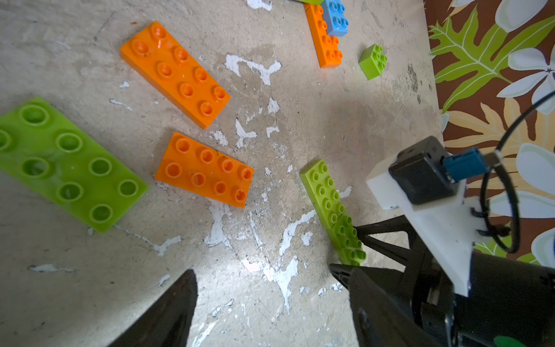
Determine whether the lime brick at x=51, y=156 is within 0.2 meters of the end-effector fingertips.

Yes

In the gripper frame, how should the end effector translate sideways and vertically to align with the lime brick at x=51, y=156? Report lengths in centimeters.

10.7 centimeters left; 5.2 centimeters up

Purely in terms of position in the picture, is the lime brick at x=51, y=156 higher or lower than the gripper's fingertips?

Higher

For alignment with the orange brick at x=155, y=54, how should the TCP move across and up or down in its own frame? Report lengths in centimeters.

7.6 centimeters left; 9.4 centimeters up

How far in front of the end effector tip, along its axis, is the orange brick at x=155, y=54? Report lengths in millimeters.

79 millimeters

